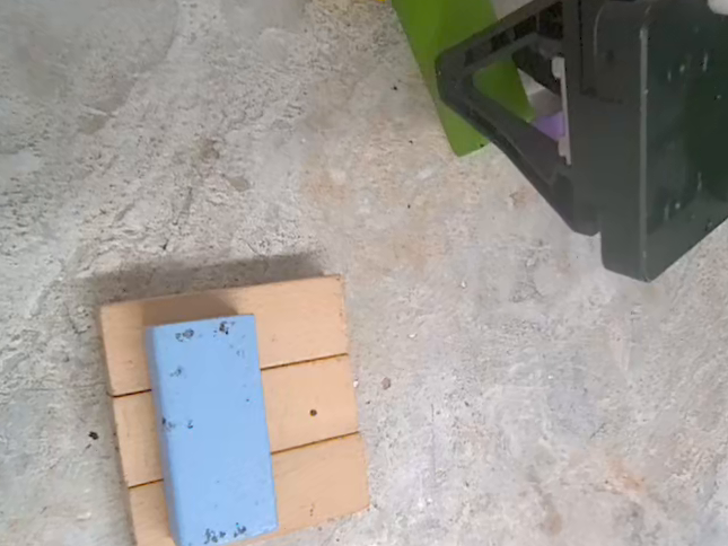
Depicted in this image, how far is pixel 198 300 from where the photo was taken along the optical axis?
230 mm

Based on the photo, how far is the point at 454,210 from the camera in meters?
0.28

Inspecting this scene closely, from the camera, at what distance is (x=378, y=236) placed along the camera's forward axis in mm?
272

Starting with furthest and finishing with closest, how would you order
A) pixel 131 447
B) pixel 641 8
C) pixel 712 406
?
1. pixel 712 406
2. pixel 131 447
3. pixel 641 8

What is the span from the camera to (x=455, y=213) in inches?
11.25

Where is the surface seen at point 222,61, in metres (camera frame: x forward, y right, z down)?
(0.251, -0.044, -0.061)

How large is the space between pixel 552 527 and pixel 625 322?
0.289 feet

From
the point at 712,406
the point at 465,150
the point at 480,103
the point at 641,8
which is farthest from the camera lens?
the point at 712,406

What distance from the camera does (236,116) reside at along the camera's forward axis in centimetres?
25.2

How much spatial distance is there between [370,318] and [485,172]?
7.1 centimetres

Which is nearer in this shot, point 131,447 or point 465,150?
point 131,447

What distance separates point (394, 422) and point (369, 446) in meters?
0.01

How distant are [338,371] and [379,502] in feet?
0.17

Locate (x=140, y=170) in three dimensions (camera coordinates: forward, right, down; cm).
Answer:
(23.9, -6.7, -2.8)

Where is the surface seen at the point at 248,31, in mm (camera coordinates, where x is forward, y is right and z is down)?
(255, -37, -71)

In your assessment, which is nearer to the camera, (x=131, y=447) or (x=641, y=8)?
(x=641, y=8)

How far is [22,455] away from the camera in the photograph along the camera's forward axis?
22.1cm

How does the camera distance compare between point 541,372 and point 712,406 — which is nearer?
point 541,372

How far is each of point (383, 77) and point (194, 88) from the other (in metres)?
0.07

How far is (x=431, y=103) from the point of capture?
283 millimetres

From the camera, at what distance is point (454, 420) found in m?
0.28

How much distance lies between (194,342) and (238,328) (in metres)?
0.01

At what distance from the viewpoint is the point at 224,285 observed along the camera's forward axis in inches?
9.75
